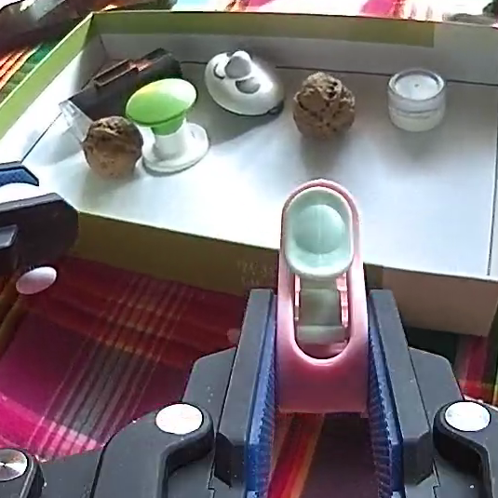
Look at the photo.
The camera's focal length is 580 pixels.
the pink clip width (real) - 18 mm
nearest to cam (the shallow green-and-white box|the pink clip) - The pink clip
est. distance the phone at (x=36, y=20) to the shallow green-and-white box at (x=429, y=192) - 317 mm
